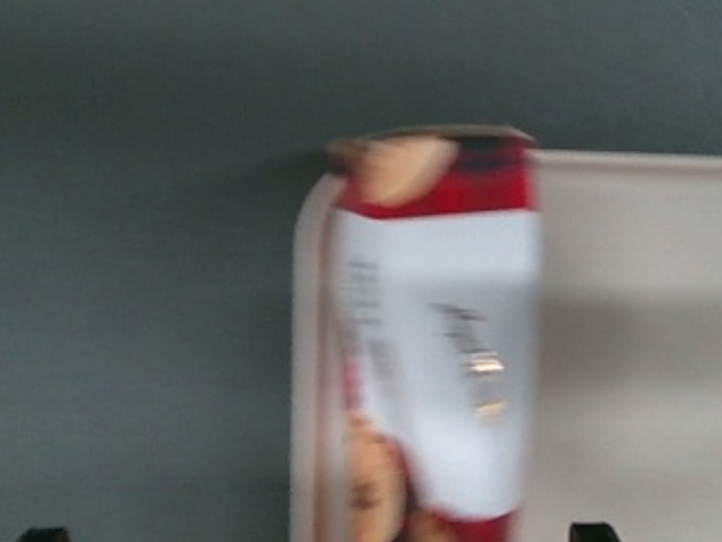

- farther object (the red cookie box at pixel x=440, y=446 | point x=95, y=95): point x=95, y=95
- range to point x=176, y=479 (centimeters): 29.7
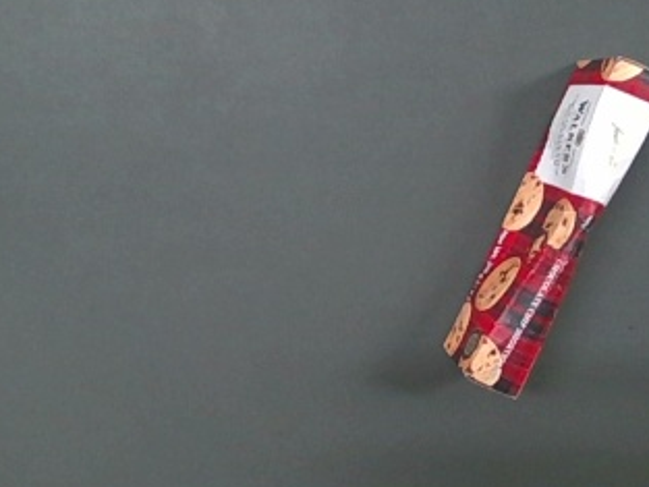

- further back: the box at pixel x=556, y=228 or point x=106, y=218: point x=106, y=218
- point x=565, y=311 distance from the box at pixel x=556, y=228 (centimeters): 10.4
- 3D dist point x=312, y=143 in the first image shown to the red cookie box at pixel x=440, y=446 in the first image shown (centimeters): 13.4
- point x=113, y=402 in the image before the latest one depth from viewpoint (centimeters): 29.5
